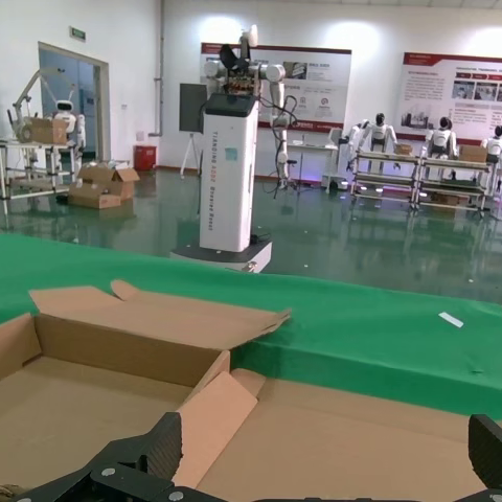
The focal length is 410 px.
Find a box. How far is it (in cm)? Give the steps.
Location: (472, 154)
Endpoints: (460, 152), (486, 155)
Size in the image = sqrt((486 - 460)^2 + (155 - 152)^2) = 26 px
Actual size: about 35.2 cm
Distance from the camera = focal length * actual size / size in the image = 410 * 35.2 / 26 = 555.1 cm
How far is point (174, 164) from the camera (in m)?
7.06
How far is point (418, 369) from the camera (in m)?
0.50
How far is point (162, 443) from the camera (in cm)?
13.4
